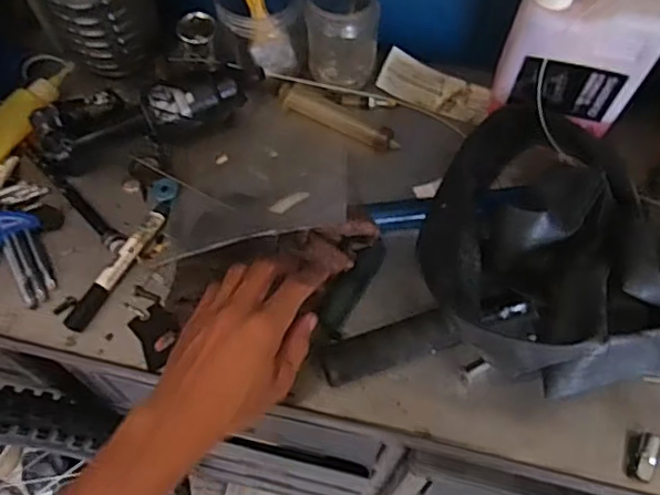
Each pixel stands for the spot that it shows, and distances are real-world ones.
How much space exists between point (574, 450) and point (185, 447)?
0.314 metres

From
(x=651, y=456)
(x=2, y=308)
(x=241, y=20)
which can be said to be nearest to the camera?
(x=651, y=456)

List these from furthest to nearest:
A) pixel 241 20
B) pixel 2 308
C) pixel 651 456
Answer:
pixel 241 20, pixel 2 308, pixel 651 456

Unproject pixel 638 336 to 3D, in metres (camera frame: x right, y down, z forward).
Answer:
(0.226, 0.064, 0.472)

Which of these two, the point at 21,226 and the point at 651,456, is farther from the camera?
the point at 21,226

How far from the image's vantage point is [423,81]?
0.694 metres

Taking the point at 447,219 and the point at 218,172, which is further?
the point at 218,172

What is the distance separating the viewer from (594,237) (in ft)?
1.736

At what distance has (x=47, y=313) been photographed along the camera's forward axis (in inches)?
22.42

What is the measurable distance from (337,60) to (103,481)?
0.451 m

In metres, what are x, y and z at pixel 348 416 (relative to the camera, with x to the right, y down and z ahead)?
(0.015, 0.140, 0.541)

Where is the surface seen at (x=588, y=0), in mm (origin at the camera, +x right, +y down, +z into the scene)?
(220, -210, 526)

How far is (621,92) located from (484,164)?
0.143 meters

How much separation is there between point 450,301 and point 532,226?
3.55 inches

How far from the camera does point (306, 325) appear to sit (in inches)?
19.78

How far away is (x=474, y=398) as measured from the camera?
0.559 meters

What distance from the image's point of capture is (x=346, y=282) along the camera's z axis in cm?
57.1

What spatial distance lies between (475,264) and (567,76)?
223 millimetres

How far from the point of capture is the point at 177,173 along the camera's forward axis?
2.092ft

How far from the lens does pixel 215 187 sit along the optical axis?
2.073 ft

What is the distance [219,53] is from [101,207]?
0.200 m

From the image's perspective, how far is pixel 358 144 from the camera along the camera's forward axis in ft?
2.170

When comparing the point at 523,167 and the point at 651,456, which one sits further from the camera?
the point at 523,167
